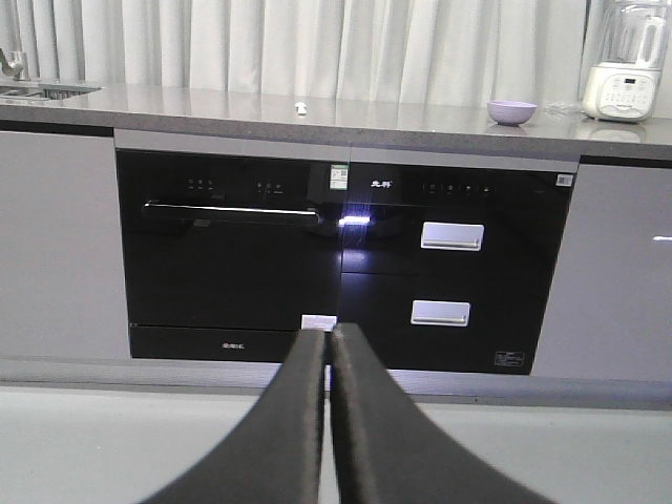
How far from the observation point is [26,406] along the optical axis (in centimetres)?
145.2

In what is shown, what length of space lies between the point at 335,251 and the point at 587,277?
697mm

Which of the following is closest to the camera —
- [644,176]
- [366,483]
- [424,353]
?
[366,483]

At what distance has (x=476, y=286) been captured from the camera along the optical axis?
145.7cm

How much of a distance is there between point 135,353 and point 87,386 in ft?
0.620

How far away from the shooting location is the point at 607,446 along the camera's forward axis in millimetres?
1441

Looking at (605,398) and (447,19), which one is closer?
(605,398)

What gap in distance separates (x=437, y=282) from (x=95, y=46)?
1412 mm

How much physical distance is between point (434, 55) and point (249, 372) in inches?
48.51

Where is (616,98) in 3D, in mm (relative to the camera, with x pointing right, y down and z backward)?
(907, -413, -1633)

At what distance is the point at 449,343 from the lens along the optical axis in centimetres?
152.7

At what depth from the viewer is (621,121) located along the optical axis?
1.681 metres

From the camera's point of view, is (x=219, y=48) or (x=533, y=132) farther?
(x=219, y=48)

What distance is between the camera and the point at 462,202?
4.488 ft

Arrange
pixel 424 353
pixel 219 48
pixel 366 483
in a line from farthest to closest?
pixel 219 48, pixel 424 353, pixel 366 483

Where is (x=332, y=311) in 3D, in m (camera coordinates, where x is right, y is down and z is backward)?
(0.025, 0.226, -1.478)

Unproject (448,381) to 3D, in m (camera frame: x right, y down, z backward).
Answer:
(0.376, 0.452, -1.580)

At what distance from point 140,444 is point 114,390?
25.6cm

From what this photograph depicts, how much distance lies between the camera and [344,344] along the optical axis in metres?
0.107

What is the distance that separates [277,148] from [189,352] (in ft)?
2.134

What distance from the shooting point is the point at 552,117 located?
171.9cm

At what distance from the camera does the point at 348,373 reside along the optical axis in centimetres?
9.6

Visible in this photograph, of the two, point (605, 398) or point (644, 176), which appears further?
point (605, 398)
